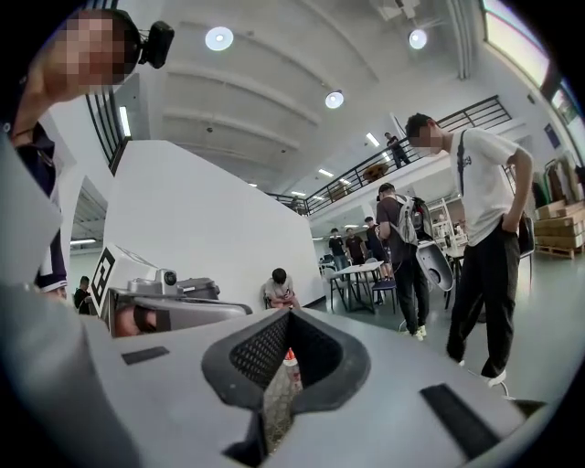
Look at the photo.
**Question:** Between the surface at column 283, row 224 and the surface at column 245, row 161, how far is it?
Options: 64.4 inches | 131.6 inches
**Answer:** 131.6 inches

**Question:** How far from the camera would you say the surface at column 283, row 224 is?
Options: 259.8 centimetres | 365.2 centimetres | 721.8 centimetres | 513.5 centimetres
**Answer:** 259.8 centimetres

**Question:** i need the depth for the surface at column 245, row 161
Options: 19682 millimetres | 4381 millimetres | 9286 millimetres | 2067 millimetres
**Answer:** 4381 millimetres

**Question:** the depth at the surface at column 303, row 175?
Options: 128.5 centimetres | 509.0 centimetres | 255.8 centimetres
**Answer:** 509.0 centimetres

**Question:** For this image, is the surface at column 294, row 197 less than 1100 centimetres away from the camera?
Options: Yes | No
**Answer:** Yes

